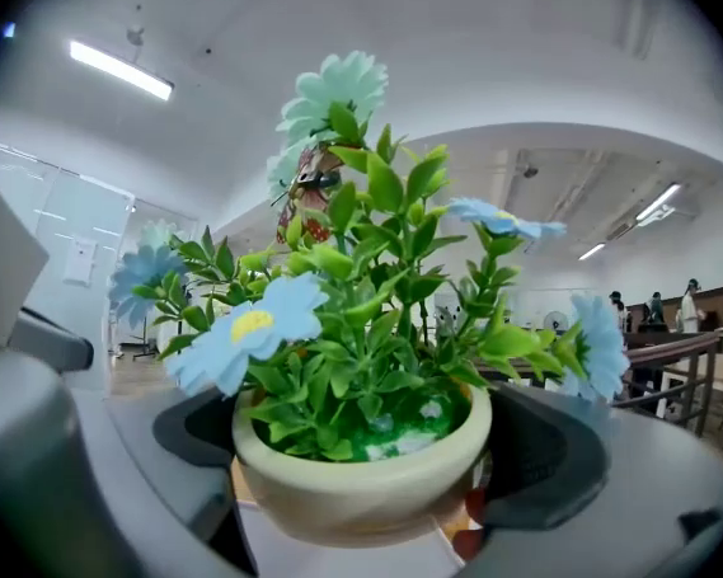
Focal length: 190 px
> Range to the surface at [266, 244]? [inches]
232.7 in or so.
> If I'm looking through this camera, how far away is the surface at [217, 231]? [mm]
2329 mm.
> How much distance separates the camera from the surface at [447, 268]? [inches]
Close to 265.7 in.
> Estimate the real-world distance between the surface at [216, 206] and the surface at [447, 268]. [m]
I'd say 6.967 m.
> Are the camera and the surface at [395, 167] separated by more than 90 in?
no
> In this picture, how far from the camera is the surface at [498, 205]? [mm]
Around 3671 mm.
